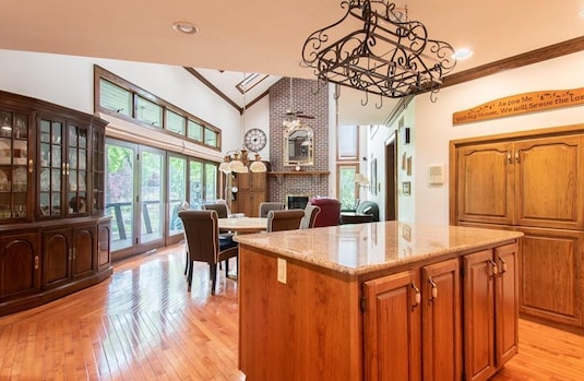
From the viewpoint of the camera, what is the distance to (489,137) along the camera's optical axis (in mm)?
3107

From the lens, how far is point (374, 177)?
9189 millimetres

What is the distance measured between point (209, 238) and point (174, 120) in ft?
12.8

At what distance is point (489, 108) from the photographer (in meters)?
3.11

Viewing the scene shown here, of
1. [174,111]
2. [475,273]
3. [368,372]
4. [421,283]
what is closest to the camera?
[368,372]

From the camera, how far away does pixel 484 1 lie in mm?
2073

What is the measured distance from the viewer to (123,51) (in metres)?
2.83

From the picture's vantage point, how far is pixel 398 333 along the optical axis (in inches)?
52.0

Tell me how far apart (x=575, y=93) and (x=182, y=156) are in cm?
641

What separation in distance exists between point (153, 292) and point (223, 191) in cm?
560

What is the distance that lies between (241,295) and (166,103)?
17.7 feet

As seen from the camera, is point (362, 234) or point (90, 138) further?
point (90, 138)

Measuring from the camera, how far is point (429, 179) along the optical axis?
3.67 meters

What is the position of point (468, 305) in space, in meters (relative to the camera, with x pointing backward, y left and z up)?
(-1.68, -0.94, -0.61)

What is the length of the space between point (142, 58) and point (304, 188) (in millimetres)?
6712

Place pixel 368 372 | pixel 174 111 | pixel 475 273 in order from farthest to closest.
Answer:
pixel 174 111 > pixel 475 273 > pixel 368 372

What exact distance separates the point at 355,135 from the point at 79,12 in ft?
35.6

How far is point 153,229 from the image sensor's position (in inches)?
238

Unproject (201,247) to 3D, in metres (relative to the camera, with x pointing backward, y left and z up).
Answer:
(-3.61, 1.04, -0.65)

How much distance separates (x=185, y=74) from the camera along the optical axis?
22.6 ft

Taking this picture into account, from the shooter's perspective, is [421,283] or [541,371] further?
[541,371]

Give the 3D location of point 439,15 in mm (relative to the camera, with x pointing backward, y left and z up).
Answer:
(-2248, -1042, 1236)

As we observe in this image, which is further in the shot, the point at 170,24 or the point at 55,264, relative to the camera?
the point at 55,264
